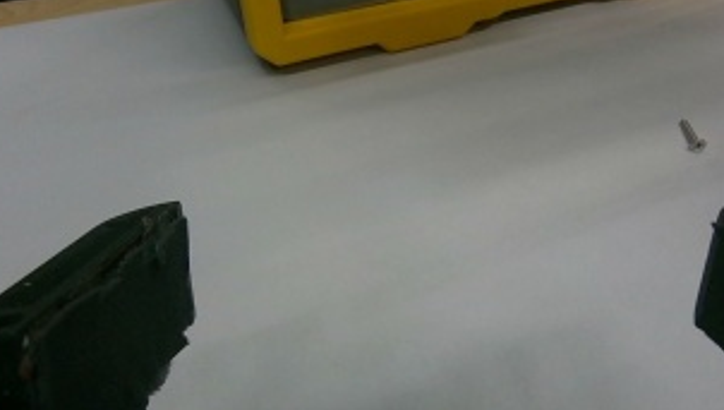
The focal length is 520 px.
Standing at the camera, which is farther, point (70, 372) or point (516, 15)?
point (516, 15)

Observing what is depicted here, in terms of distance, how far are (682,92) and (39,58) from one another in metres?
0.36

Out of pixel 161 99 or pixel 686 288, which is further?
pixel 161 99

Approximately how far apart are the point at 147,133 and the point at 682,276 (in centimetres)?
24.5

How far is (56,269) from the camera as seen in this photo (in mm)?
70

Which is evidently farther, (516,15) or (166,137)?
(516,15)

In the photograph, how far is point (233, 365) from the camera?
0.17 m

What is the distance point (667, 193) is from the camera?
0.22 m

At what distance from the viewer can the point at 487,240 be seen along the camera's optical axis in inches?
8.09

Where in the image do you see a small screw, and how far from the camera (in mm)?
(689,135), 247 mm

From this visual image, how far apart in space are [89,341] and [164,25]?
314 millimetres

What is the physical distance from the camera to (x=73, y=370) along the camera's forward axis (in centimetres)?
6.4

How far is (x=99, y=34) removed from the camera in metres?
0.33

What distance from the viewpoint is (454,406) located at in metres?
0.16

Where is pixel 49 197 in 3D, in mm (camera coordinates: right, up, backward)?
(-134, 3, -231)

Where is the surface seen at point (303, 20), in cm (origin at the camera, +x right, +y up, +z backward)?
(-3.1, 9.8, -27.9)

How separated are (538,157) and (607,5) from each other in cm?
17.7

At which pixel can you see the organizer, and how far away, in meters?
[427, 27], 0.303 meters

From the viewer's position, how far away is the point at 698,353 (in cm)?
16.8
